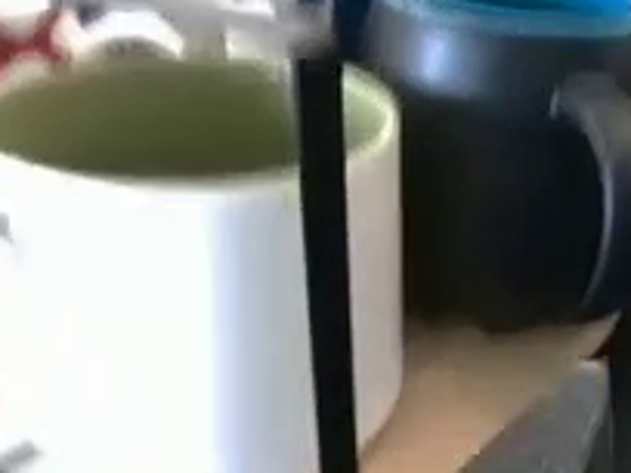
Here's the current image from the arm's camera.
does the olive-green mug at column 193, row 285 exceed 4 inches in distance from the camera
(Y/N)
Y
